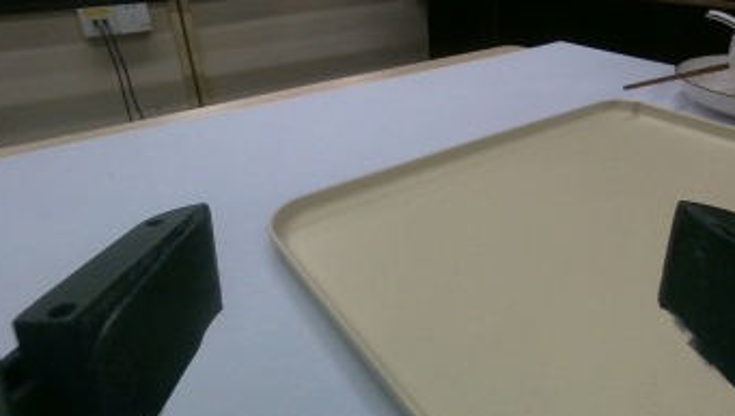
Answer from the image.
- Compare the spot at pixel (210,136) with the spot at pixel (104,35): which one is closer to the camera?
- Weighing the spot at pixel (210,136) against the spot at pixel (104,35) for camera distance, the nearer is the spot at pixel (210,136).
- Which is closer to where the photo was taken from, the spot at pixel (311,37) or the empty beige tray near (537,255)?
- In the comparison between the spot at pixel (311,37) and the empty beige tray near (537,255), the closer to the camera is the empty beige tray near (537,255).
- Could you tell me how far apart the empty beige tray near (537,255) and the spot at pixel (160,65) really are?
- Measured in 3D, the distance from the empty beige tray near (537,255) to the spot at pixel (160,65) is 1.428 m.
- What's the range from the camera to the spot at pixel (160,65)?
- As far as I can tell, the spot at pixel (160,65) is 1.414 m from the camera.
